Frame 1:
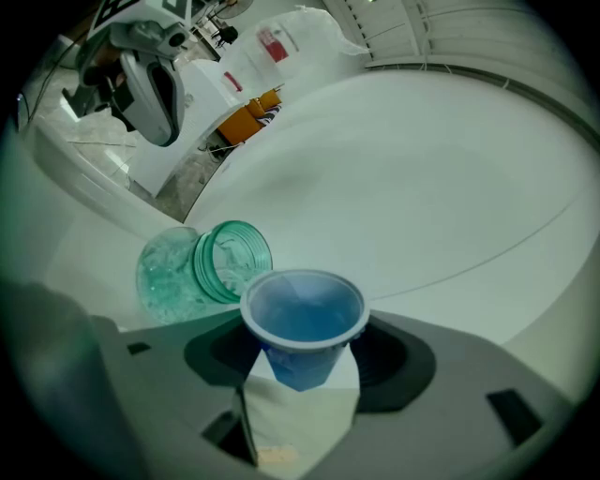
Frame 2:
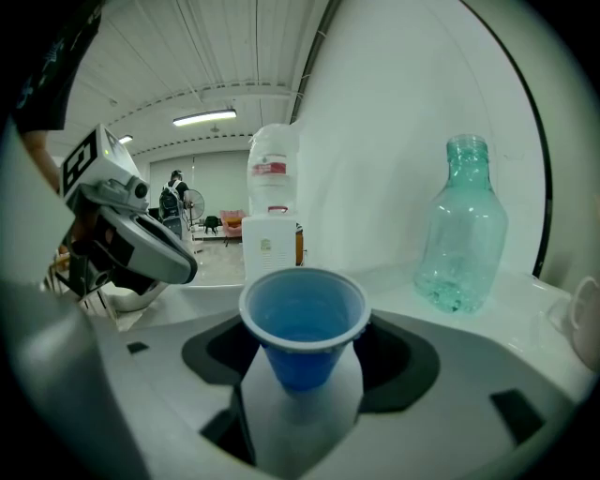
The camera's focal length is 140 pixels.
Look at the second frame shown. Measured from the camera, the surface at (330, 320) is 0.11 m away.
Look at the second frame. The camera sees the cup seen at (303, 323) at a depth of 0.12 m.
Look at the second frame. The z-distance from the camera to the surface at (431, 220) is 0.28 m.
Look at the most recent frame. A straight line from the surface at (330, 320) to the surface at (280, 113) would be 3.56 m long.
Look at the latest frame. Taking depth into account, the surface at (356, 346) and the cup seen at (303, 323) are 0.05 m apart.
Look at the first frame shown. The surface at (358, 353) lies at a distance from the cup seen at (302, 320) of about 0.05 m.
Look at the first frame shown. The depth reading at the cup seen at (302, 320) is 0.10 m.
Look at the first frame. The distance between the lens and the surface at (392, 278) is 0.14 m.
